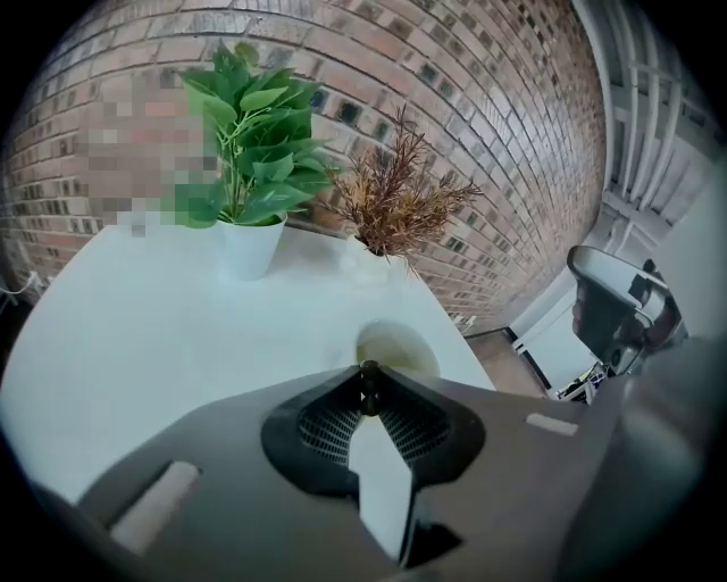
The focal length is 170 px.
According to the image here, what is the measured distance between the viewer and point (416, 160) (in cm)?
36.3

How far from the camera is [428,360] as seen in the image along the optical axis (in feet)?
0.892

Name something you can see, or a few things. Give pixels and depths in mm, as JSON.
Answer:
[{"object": "dark spoon", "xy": [369, 387], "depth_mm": 103}]

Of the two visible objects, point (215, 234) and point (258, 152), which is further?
point (215, 234)

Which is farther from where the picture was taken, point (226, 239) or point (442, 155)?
point (442, 155)

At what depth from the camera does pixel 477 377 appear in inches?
11.43

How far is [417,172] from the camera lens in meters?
0.386

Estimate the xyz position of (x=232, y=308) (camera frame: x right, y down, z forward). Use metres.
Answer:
(-0.171, 0.027, 0.187)

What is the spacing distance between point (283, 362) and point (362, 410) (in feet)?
0.387

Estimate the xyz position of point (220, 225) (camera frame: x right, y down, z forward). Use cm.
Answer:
(-15.5, -6.7, 14.5)

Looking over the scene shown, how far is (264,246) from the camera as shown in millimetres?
199

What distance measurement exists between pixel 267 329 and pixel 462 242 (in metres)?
0.713

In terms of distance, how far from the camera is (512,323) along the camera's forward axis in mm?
2387

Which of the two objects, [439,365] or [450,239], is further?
[450,239]

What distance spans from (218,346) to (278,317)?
0.082 m

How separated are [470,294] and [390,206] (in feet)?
3.262

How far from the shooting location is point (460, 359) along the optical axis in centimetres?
31.0

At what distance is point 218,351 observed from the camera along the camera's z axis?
14.5 cm
